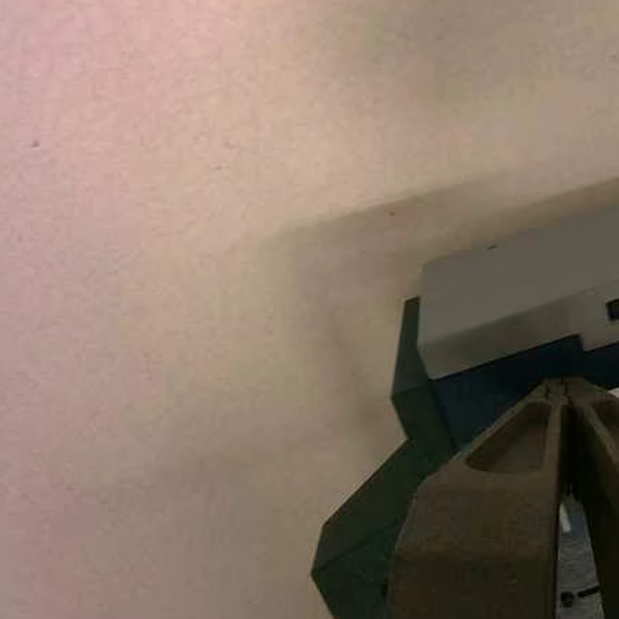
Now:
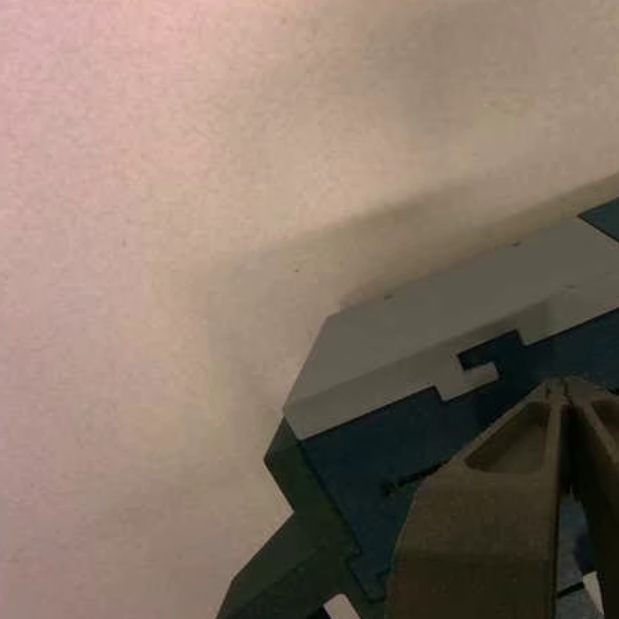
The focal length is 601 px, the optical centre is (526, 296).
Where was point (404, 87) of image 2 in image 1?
[526, 30]
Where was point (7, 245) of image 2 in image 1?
[99, 158]
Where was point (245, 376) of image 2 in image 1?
[326, 319]
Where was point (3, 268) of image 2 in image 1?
[92, 183]
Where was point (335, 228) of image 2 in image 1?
[437, 172]
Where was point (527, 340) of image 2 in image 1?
out of view
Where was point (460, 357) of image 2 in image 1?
[609, 306]
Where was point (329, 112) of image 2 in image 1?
[446, 49]
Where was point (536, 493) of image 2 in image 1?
on the gripper
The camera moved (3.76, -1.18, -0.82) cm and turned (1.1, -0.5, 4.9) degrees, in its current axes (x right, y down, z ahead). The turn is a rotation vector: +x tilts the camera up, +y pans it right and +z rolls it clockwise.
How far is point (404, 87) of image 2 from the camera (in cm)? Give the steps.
Same point in image 1: (526, 30)
Lens distortion: small
With the camera's turn undone = (526, 30) rotated by (-1.1, 0.5, -4.9) degrees = (509, 44)
Parallax in x = 509 - 404 = 105 px
Pixels from centre = 509 - 526 = -17 px
Depth = (focal length × move right - pixels from centre × move ahead) / parallax = (601 × 3.76 - (-17) × (-0.82)) / 105 = (2259.76 - 13.94) / 105 = 2245.82 / 105 = 21.4 cm
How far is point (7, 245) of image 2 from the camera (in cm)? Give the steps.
Same point in image 1: (99, 158)
Lens distortion: too large to triangulate
Depth by eye ≈ 20.5 cm
